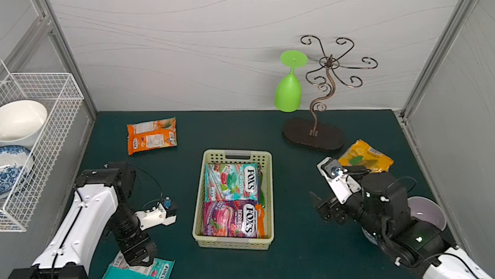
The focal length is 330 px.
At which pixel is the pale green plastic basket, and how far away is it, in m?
(234, 198), 0.942 m
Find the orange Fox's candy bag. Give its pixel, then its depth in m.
(144, 135), 1.147 m
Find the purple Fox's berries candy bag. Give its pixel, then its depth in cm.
(233, 218), 90.7 cm
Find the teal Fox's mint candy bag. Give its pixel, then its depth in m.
(224, 182), 0.970 m
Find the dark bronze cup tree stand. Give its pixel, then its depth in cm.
(311, 135), 117.4 cm
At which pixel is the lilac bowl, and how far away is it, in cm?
(420, 208), 93.9 cm
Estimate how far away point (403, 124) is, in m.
1.256
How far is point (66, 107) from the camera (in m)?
0.748
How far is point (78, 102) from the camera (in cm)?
80.7
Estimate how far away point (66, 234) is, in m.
0.482
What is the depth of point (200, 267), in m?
0.892
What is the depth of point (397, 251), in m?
0.540
